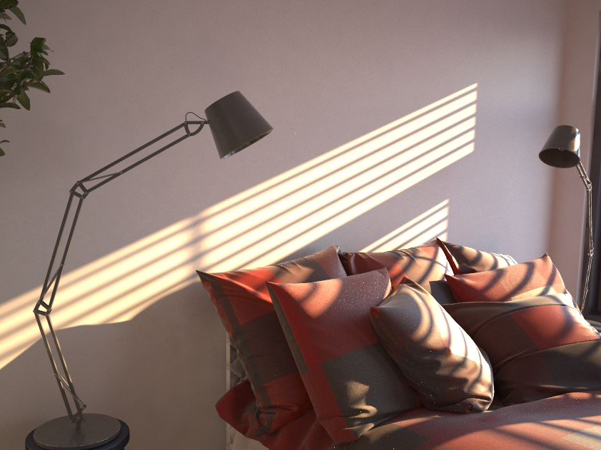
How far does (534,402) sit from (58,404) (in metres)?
1.75

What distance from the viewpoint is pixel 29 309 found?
2.21 meters

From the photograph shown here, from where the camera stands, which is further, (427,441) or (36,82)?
(427,441)

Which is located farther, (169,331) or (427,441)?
(169,331)

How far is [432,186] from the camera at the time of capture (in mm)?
3457

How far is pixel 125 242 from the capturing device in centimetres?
241

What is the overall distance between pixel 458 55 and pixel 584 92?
3.50 feet

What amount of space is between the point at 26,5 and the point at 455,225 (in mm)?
2425

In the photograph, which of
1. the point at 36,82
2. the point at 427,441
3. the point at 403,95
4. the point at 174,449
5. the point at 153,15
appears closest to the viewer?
the point at 36,82

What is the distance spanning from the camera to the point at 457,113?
3533 mm

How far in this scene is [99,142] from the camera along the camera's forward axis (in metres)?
2.32

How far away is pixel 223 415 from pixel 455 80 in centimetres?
218

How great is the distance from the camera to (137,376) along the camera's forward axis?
248 centimetres

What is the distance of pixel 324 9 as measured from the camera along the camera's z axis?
2.92 m

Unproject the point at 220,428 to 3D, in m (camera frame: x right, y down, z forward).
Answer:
(-0.35, 0.90, 2.74)

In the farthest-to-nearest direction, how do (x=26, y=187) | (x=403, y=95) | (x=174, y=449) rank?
1. (x=403, y=95)
2. (x=174, y=449)
3. (x=26, y=187)

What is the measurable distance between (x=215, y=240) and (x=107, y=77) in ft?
2.53

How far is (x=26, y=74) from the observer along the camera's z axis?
142cm

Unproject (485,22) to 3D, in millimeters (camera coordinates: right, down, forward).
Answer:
(1022, -1121, 3610)

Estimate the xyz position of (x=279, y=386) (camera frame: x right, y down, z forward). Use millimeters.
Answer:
(-78, 600, 2309)

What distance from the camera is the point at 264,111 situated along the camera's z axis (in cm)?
276

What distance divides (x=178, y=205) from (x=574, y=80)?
2.82 m

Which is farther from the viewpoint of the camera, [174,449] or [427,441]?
[174,449]
